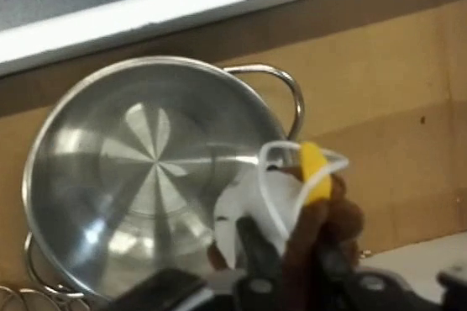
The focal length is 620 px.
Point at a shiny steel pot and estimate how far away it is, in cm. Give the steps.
Location: (152, 134)
Endpoints: (69, 286), (211, 65)
Apparent size = √((211 - 69)² + (286 - 65)²) = 263 px
Actual size ≈ 11.7 cm
Distance = focal length × actual size / apparent size = 620 × 11.7 / 263 = 27.6 cm
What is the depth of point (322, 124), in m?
0.330
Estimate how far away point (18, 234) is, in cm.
32.4
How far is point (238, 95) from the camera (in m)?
0.268
